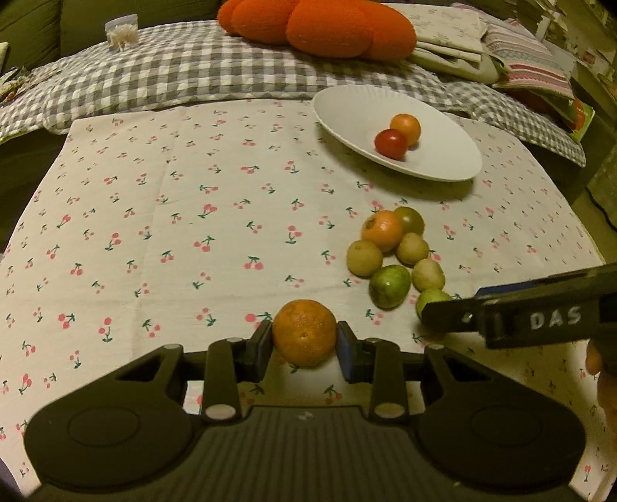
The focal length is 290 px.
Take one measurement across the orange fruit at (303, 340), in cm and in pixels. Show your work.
Physical span: about 3.7 cm
Endpoints: (303, 367), (305, 299)
Span in the image = sqrt((305 - 303)^2 + (367 - 299)^2) = 68 px
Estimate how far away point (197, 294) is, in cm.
19.2
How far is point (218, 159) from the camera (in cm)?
28.0
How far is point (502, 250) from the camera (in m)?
0.253
